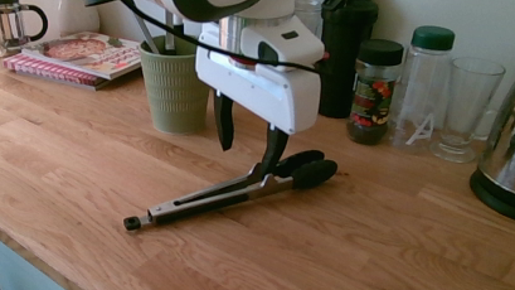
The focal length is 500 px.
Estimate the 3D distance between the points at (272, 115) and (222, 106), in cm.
11.2
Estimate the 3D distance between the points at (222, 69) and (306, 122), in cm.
14.3
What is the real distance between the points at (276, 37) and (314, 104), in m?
0.088
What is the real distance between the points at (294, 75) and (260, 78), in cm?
6.1
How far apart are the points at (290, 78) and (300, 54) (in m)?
0.027
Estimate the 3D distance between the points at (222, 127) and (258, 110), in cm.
10.2
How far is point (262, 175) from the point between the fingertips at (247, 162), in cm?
4.6
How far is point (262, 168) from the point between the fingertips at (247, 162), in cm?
4.7
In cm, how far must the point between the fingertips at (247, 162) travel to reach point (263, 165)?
5.1
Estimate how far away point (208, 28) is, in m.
0.670
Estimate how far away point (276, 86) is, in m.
0.581
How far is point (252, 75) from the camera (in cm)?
61.0
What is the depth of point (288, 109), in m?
0.572
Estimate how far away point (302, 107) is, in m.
0.563
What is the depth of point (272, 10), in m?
0.547
